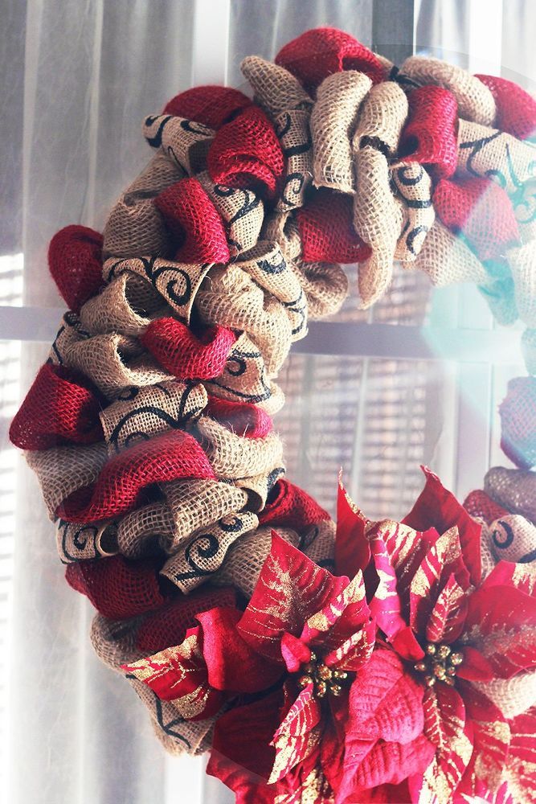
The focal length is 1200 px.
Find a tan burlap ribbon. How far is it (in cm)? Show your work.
Position in the image: (337, 128)
Edge pixels: (330, 187), (346, 70)
Size in the image = √((346 - 330)² + (187 - 70)²) = 118 px
True size ≈ 9.1 cm
Distance from the camera = focal length × true size / size in the image = 1200 × 9.1 / 118 = 92.5 cm
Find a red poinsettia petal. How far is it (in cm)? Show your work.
Position in the image: (286, 597)
Edge pixels: (254, 649), (310, 560)
Size in the image = √((310 - 254)² + (649 - 560)²) = 105 px
True size ≈ 7.5 cm
Distance from the camera = focal length × true size / size in the image = 1200 × 7.5 / 105 = 85.7 cm
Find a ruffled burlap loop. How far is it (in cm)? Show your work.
Position in the image: (374, 223)
Edge pixels: (370, 145), (376, 300)
Size in the image = √((376 - 370)² + (300 - 145)²) = 155 px
True size ≈ 12.0 cm
Distance from the camera = focal length × true size / size in the image = 1200 × 12.0 / 155 = 92.9 cm
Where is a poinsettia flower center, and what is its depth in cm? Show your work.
Position in the image: (321, 678)
Edge pixels: (300, 667), (341, 687)
Size in the image = √((341 - 300)² + (687 - 667)²) = 46 px
True size ≈ 3.3 cm
Distance from the camera = focal length × true size / size in the image = 1200 × 3.3 / 46 = 86.1 cm
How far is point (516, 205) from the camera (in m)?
0.984
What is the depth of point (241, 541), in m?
0.915
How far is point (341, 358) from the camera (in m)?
1.103
